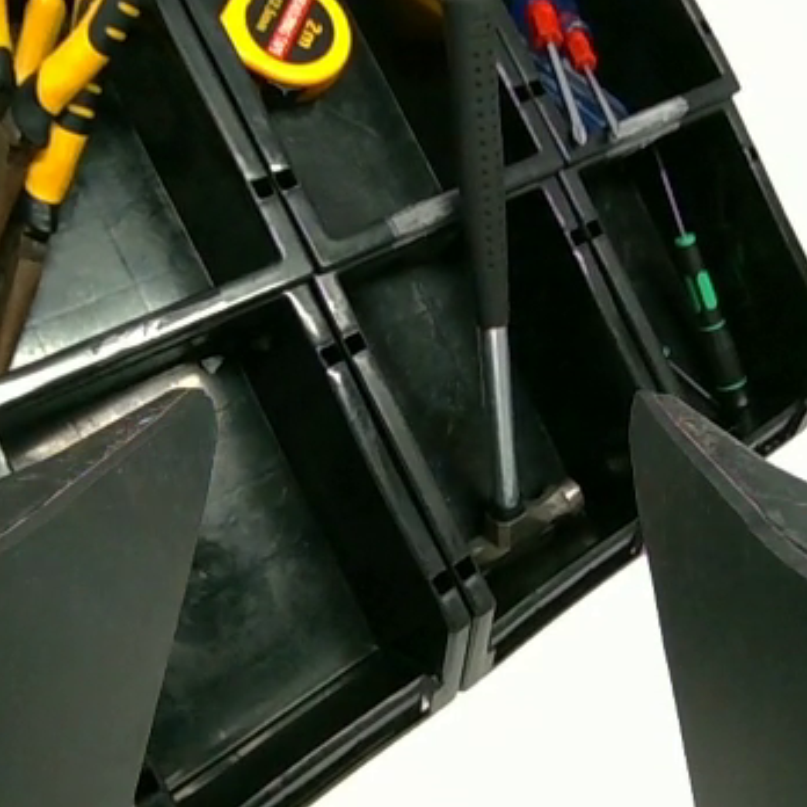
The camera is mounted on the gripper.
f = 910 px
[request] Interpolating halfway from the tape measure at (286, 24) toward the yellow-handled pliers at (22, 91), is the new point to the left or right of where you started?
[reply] left
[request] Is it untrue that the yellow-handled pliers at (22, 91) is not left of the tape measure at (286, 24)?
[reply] yes
